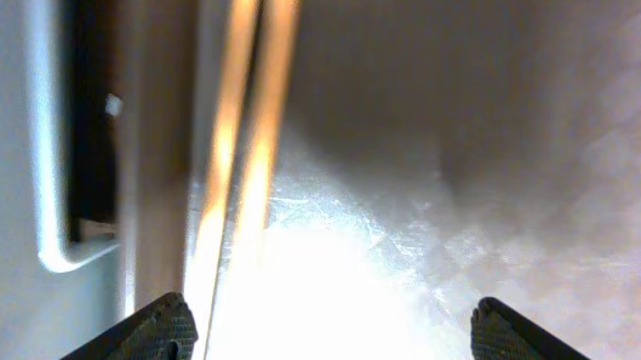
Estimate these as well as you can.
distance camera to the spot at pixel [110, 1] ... 11 cm
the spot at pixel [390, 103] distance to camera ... 12 cm
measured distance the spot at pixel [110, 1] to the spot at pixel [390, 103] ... 9 cm
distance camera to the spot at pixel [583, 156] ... 12 cm
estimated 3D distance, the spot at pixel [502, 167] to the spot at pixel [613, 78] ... 4 cm
